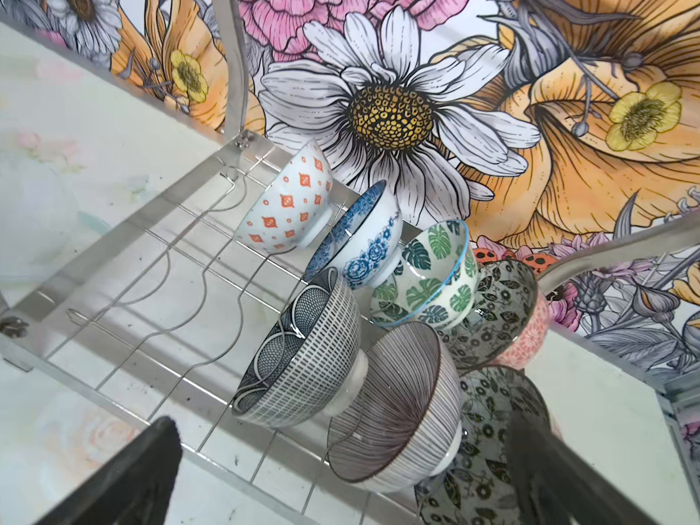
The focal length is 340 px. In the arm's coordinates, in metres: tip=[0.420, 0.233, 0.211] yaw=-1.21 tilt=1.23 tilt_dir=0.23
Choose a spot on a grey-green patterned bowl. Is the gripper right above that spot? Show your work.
Grey-green patterned bowl: at (414, 292)
Spot straight below the gripper: (246, 518)
Gap right in the picture ≈ 0.144 m
Gap up in the picture ≈ 0.183 m
Picture right, in the arm's axes = (cos(yaw), sin(yaw)) = (cos(-1.21), sin(-1.21)) = (0.353, -0.936)
Picture up, in the arm's axes = (-sin(yaw), cos(yaw)) = (0.936, 0.353)
Move = gap right * picture right + gap up * picture up = 0.144 * (0.353, -0.936) + 0.183 * (0.936, 0.353) = (0.222, -0.070) m
New position = tip + move = (0.420, 0.233) + (0.222, -0.070) = (0.642, 0.163) m
Distance to move = sqrt(0.222^2 + (-0.070)^2) = 0.233 m
Lined up (within 0.02 m)? 0.233 >= 0.02, so no
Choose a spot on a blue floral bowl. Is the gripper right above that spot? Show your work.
Blue floral bowl: at (358, 249)
Spot straight below the gripper: (246, 518)
Gap right in the picture ≈ 0.047 m
Gap up in the picture ≈ 0.154 m
Picture right, in the arm's axes = (cos(yaw), sin(yaw)) = (cos(-1.21), sin(-1.21)) = (0.353, -0.936)
Picture up, in the arm's axes = (-sin(yaw), cos(yaw)) = (0.936, 0.353)
Move = gap right * picture right + gap up * picture up = 0.047 * (0.353, -0.936) + 0.154 * (0.936, 0.353) = (0.161, 0.010) m
New position = tip + move = (0.420, 0.233) + (0.161, 0.010) = (0.581, 0.243) m
Distance to move = sqrt(0.161^2 + 0.010^2) = 0.161 m
Lined up (within 0.02 m)? 0.161 >= 0.02, so no
